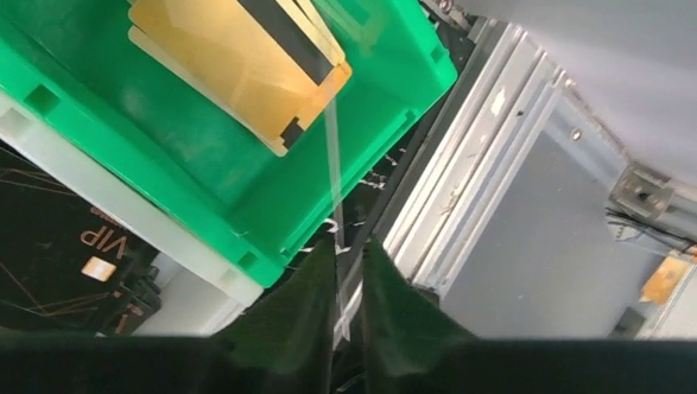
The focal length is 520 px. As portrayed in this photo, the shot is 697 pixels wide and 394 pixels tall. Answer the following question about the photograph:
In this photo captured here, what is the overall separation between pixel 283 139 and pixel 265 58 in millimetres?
40

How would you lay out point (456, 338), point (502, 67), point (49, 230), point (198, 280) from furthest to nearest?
point (502, 67) → point (198, 280) → point (49, 230) → point (456, 338)

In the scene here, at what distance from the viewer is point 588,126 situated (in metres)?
0.430

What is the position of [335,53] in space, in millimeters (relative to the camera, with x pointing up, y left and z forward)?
(69, 6, 247)

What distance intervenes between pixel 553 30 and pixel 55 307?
0.300 m

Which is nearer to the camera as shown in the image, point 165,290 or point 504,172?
point 165,290

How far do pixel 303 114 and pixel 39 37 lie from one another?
11.2 centimetres

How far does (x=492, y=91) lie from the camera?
35.2cm

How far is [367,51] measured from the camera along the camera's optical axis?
0.240 m

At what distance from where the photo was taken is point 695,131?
339mm

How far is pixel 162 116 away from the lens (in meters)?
0.230

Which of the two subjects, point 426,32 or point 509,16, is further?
point 509,16

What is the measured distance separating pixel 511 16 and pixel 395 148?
10.9cm

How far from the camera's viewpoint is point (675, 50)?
240mm

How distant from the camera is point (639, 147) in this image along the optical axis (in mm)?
455

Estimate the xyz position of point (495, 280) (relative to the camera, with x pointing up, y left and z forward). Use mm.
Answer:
(-72, -128, 446)

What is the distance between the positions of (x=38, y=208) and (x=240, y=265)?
0.270ft

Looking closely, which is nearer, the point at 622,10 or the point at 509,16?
the point at 622,10

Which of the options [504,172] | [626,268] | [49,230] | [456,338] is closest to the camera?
[456,338]

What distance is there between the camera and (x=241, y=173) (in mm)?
264

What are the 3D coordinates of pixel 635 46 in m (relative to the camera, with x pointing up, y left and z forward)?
(0.078, -0.149, 0.261)

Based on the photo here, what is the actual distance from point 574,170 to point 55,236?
1.306 feet

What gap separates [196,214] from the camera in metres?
0.177
